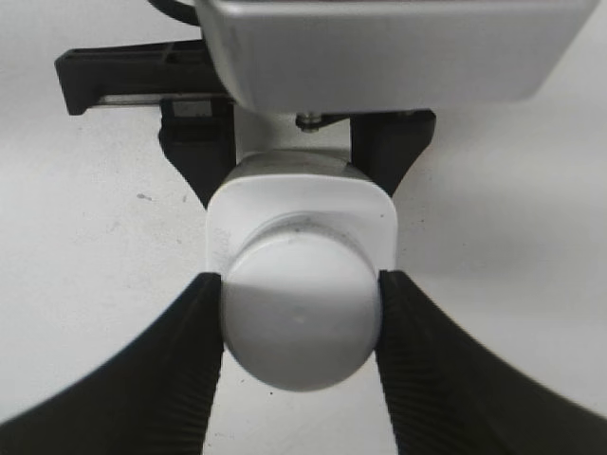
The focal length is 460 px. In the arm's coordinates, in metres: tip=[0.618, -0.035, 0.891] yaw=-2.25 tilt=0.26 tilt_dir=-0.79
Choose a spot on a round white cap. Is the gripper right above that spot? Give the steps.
Round white cap: at (301, 311)
Going straight down, the gripper lands at: (301, 307)
Error right in the image ≈ -0.001 m
Error up in the image ≈ 0.004 m
Image right, in the arm's axes = (cos(yaw), sin(yaw)) = (cos(-2.25), sin(-2.25)) = (-0.628, -0.778)
Image up, in the arm's axes = (-sin(yaw), cos(yaw)) = (0.778, -0.628)
Move = error right × image right + error up × image up = -0.001 × (-0.628, -0.778) + 0.004 × (0.778, -0.628) = (0.004, -0.002) m
New position = tip + move = (0.618, -0.035) + (0.004, -0.002) = (0.622, -0.037) m
Distance to move = √(0.004² + (-0.002)²) = 0.004 m
Lined up (within 0.02 m)? 0.004 < 0.02, so yes
